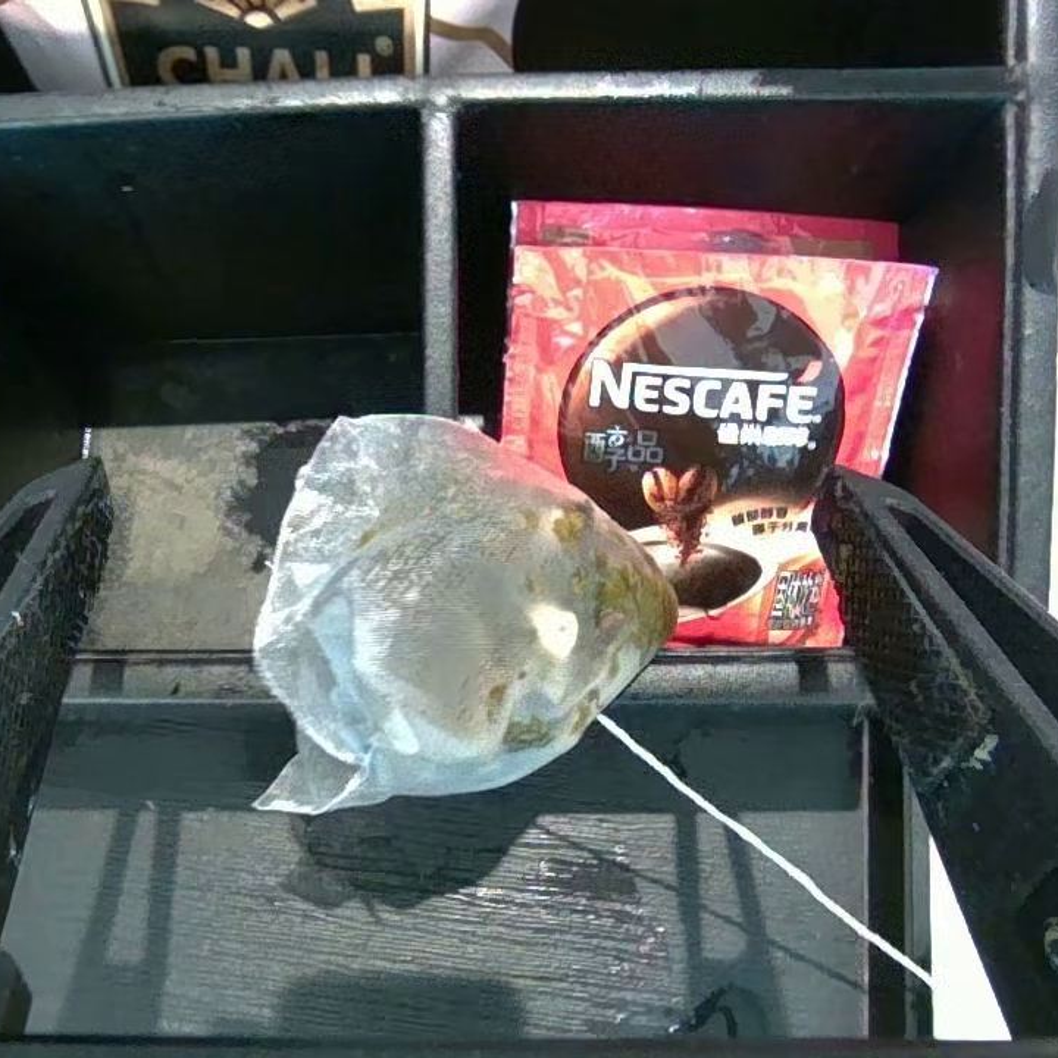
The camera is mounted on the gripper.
Q: Along the horizontal axis of the image, is the red Nescafe packet at (714, 328) left or right of the tea bag at (466, 612)?
A: Right.
Q: Against the black organizer at (185, 269), is the red Nescafe packet at (714, 328) positioned right or left in this shot?
A: Right.
Q: Is the tea bag at (466, 612) too wide for the jaws at an opening of 0.09 m?
A: No.
Q: Vertically in the image, from the red Nescafe packet at (714, 328) to the tea bag at (466, 612): up or down?
A: Down.
